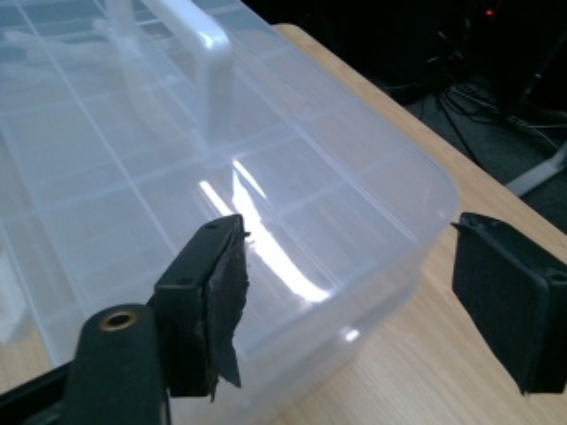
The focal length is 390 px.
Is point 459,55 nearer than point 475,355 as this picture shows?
No

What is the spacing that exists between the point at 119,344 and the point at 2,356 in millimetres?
292

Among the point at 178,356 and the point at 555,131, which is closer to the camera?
the point at 178,356

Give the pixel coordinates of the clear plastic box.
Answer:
(163, 169)

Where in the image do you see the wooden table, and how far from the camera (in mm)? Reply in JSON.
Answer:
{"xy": [440, 355], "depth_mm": 309}

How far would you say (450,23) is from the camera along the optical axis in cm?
153.2

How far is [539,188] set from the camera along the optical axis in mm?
1409

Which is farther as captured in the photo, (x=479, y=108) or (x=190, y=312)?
(x=479, y=108)

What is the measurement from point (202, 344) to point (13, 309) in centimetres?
23.4

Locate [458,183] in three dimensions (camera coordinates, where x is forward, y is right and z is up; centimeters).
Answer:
(44.9, 21.2, 3.6)

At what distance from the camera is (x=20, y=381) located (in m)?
0.276

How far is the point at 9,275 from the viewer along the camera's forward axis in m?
0.259

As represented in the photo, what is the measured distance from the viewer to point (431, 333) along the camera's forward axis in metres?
0.320

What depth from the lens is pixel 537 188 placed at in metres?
1.406

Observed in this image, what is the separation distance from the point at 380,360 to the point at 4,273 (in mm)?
272

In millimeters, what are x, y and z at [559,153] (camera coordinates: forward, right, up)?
(1421, 1090, 236)

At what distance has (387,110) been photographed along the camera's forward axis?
527mm

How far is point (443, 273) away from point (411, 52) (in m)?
1.421

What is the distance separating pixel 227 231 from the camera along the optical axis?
0.301 feet
